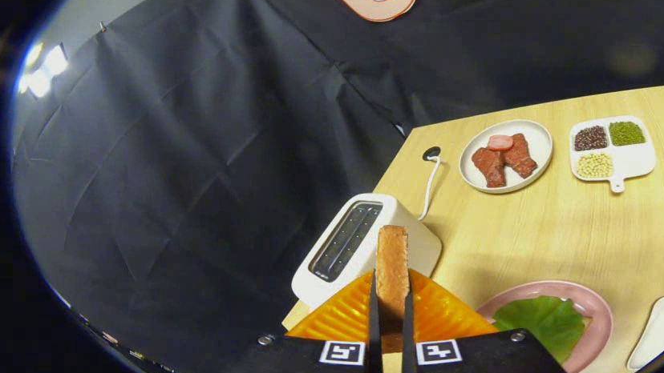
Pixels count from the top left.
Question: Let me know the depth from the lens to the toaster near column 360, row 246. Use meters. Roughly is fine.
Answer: The camera is 0.33 m from the toaster near column 360, row 246.

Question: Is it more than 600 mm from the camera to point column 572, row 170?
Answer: no

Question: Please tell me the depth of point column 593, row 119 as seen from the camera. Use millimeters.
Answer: Maybe 305 mm.

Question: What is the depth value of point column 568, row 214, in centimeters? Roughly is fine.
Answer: 27 cm, roughly.

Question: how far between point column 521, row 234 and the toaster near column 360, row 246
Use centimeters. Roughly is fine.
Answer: Just about 25 cm.

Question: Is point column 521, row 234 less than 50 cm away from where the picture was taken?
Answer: yes

